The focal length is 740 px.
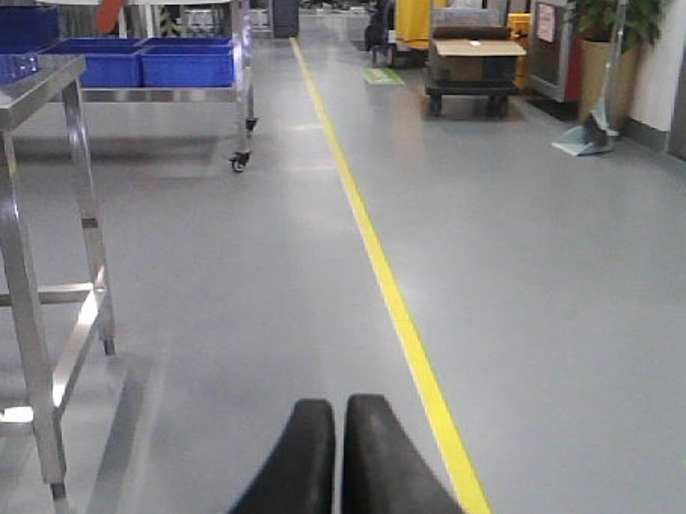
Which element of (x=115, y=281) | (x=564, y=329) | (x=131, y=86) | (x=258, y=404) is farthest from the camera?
(x=131, y=86)

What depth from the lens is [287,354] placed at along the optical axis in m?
2.007

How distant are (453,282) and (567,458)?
91.5cm

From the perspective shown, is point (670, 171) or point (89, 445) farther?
point (670, 171)

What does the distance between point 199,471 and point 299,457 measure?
155.3cm

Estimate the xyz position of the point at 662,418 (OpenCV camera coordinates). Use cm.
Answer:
(74.8, 37.8, 175.3)

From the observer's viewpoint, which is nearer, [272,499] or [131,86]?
[272,499]

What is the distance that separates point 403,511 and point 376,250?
2.596 metres

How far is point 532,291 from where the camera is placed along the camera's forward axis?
7.791 feet

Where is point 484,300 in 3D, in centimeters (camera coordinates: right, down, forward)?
(44.1, 13.6, 231.3)

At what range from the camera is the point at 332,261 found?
2584 mm

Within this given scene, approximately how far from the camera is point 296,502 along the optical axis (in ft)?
0.276

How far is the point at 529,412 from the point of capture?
1.769 meters

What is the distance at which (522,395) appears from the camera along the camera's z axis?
6.009ft

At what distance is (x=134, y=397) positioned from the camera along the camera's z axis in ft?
5.953

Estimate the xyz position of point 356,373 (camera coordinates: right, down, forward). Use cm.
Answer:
(3.6, 30.0, 191.9)

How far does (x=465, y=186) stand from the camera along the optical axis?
133.83 inches

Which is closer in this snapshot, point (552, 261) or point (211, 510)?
point (211, 510)

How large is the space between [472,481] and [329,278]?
105.4cm

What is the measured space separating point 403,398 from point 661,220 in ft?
5.577

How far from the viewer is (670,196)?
10.797 ft

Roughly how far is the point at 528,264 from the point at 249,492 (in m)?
2.584

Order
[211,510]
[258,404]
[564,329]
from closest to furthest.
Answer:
1. [211,510]
2. [258,404]
3. [564,329]
